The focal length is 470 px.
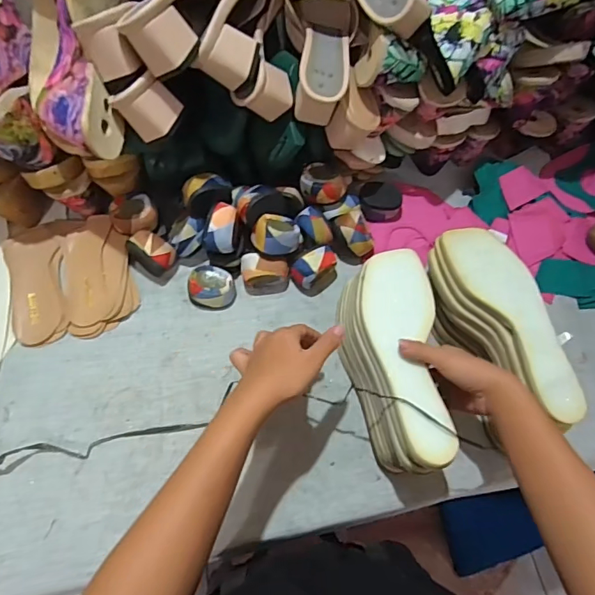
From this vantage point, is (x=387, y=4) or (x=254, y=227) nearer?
(x=387, y=4)

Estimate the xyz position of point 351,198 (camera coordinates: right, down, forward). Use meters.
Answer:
(0.077, -0.142, 0.666)

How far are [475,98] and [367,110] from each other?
14.1 centimetres

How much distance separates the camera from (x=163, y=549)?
32.2 centimetres

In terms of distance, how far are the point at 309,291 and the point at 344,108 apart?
0.784ft

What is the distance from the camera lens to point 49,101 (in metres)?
0.498

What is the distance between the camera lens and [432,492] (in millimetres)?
532

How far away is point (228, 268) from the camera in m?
0.627

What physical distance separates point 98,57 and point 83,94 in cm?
4.2

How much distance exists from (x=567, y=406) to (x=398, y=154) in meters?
0.402

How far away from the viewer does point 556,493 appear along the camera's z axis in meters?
0.374

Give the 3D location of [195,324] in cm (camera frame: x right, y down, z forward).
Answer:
(-13.3, 3.5, 61.3)

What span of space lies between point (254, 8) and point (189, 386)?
1.484 feet

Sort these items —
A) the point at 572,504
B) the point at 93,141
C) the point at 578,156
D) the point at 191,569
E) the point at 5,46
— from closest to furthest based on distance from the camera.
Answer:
1. the point at 191,569
2. the point at 572,504
3. the point at 93,141
4. the point at 5,46
5. the point at 578,156

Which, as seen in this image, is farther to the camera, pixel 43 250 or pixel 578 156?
pixel 578 156

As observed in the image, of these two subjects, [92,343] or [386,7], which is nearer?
[386,7]

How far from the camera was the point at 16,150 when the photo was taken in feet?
1.723

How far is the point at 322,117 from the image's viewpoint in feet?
1.884

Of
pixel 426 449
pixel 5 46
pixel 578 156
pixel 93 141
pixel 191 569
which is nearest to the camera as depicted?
pixel 191 569

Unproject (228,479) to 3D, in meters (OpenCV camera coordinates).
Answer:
(-0.054, 0.143, 0.369)

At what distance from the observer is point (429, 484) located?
535mm

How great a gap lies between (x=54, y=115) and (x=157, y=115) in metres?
0.106

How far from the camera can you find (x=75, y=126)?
0.479 meters
